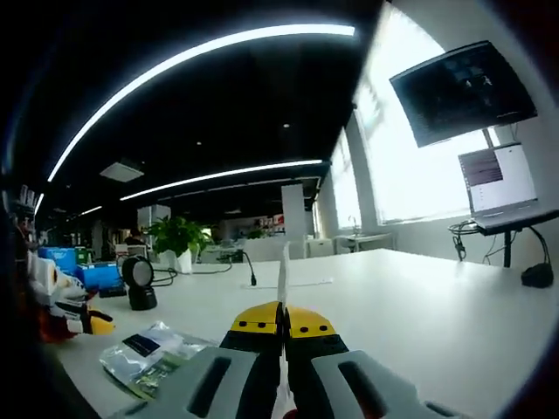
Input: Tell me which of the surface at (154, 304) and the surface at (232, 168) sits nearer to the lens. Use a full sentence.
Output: Of the surface at (154, 304) and the surface at (232, 168), nearest the camera position is the surface at (154, 304).
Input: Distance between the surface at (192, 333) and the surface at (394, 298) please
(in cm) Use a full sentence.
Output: Between the surface at (192, 333) and the surface at (394, 298), the distance is 39.6 cm.
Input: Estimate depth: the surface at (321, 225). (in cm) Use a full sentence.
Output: The surface at (321, 225) lies at roughly 475.4 cm from the camera.
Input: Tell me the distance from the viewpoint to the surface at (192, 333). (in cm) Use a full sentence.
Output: The camera is separated from the surface at (192, 333) by 24.1 cm.
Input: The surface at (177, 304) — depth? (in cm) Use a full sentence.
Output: From the viewpoint of this photo, the surface at (177, 304) is 37.9 cm away.
